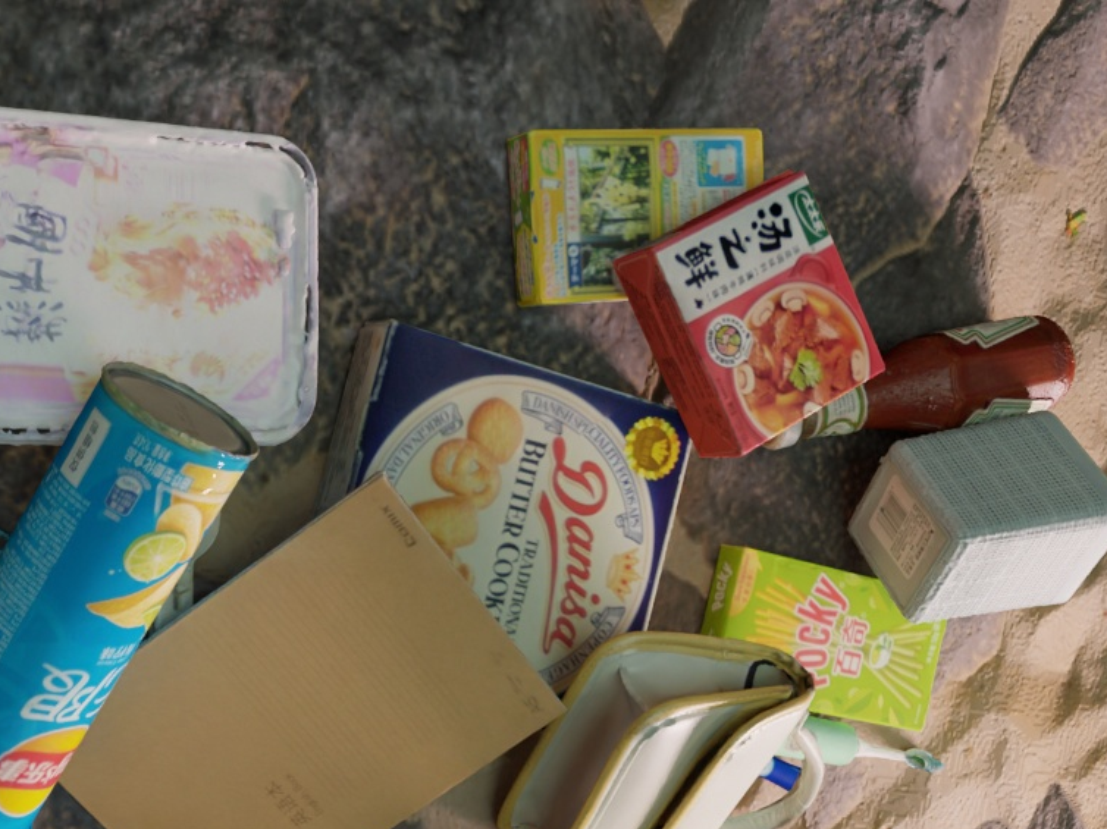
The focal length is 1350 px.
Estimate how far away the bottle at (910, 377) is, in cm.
77.6
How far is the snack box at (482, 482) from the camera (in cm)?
68.6
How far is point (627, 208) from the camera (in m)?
0.692
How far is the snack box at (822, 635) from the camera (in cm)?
78.8
